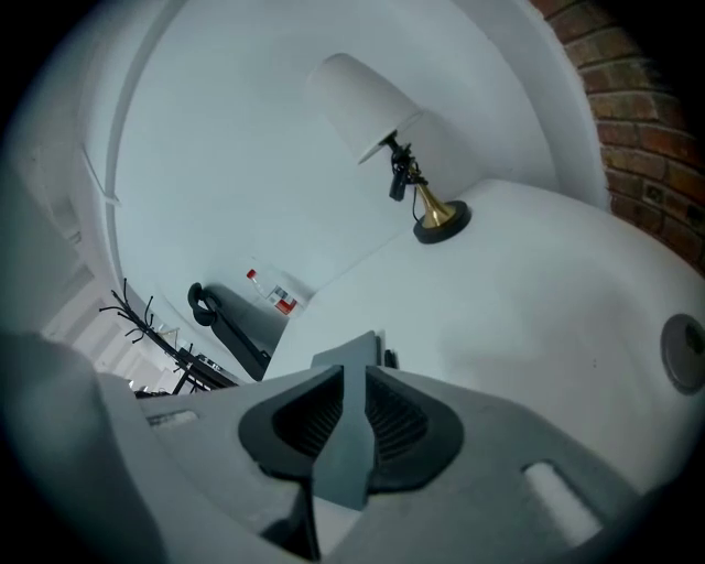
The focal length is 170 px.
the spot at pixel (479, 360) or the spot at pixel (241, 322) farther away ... the spot at pixel (241, 322)
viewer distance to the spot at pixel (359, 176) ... 39.1 cm
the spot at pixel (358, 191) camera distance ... 41.3 cm
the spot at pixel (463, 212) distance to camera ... 28.1 cm
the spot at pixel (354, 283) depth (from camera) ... 45.6 cm
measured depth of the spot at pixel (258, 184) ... 41.8 cm
